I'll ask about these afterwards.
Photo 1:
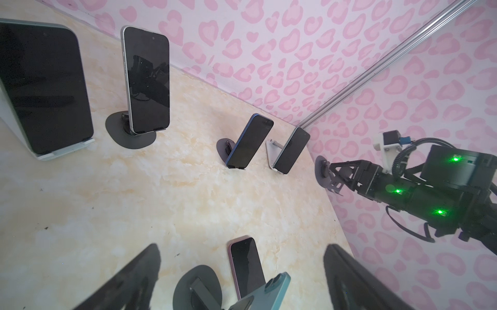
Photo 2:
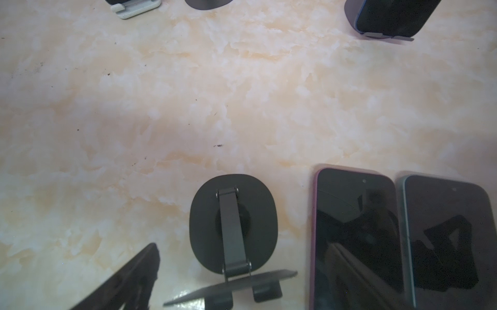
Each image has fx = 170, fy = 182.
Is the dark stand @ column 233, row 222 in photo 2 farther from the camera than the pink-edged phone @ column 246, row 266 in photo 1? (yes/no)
No

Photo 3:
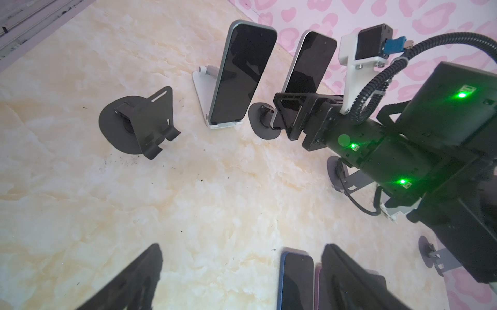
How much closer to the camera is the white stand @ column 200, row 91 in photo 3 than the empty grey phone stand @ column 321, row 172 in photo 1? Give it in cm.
16.3 cm

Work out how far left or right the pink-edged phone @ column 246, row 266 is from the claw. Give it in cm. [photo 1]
1.2 cm right

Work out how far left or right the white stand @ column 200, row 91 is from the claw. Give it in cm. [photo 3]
7.1 cm left

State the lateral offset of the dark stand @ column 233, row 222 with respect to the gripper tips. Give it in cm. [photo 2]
0.6 cm left

